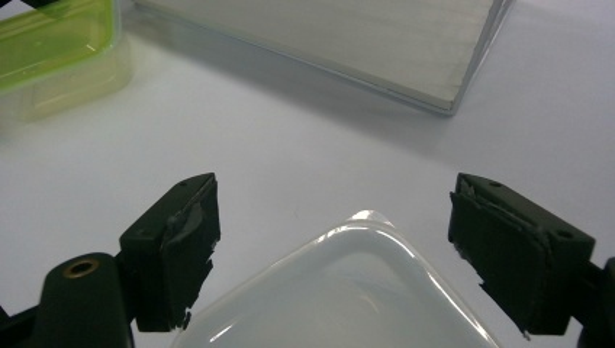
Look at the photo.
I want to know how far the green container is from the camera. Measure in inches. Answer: 12.2 in
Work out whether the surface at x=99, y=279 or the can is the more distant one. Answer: no can in view
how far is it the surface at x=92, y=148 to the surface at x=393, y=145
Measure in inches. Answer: 10.4 in
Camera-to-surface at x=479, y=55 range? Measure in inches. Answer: 8.4 in
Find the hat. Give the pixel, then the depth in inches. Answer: hat not found
